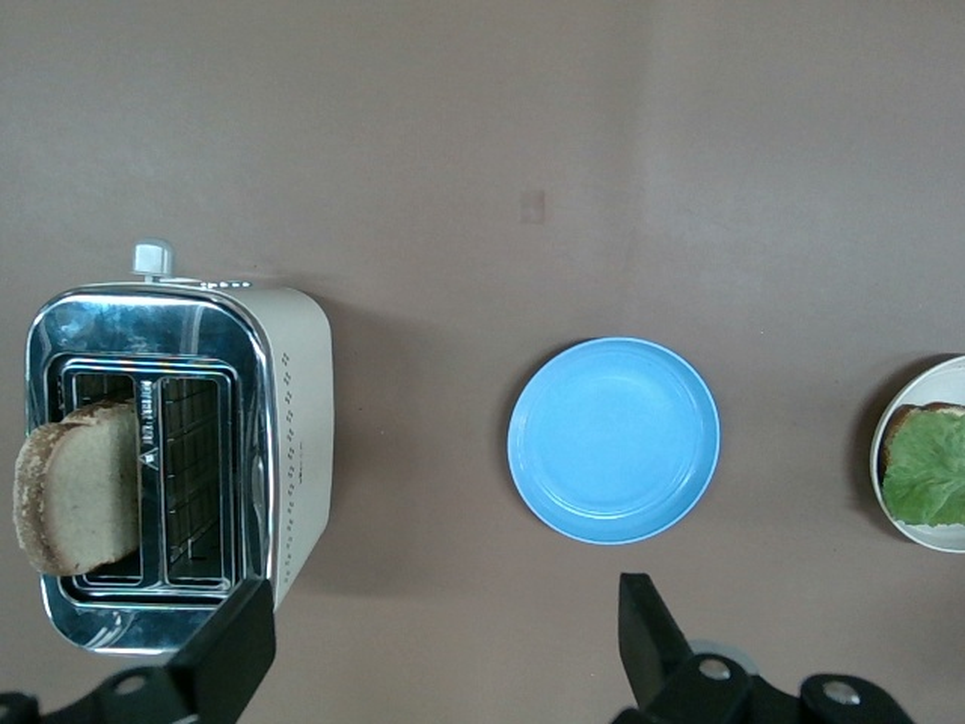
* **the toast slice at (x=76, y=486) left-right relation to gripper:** Left
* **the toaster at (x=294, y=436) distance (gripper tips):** 27.8cm
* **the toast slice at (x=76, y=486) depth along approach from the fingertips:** 17.7cm
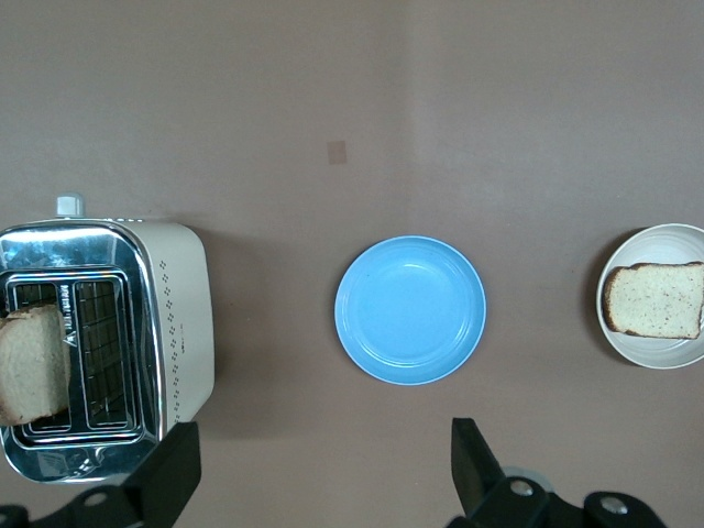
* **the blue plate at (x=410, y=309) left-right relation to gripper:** Right
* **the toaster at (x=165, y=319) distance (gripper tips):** 30.1cm
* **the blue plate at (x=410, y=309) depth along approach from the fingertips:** 40.7cm
